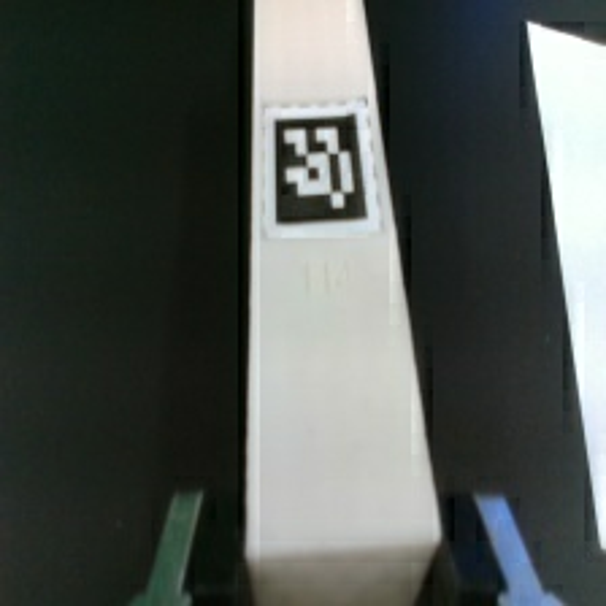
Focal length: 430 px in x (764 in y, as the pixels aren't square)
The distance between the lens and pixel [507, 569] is 8 cm.
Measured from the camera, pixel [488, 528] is 8 cm away.
